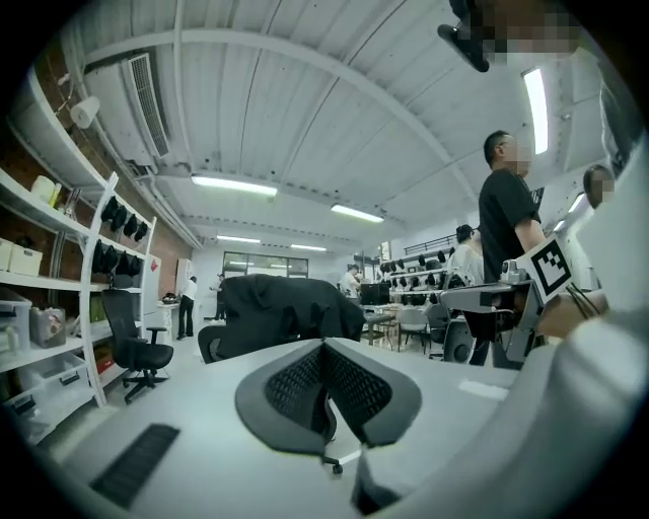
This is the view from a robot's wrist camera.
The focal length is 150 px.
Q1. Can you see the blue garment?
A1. No.

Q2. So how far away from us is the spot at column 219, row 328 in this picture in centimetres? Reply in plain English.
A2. Relative to the camera, the spot at column 219, row 328 sits at a depth of 38cm.

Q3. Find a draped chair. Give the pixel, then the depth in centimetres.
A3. column 288, row 310, 41cm

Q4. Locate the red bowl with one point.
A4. I can't spot any red bowl.

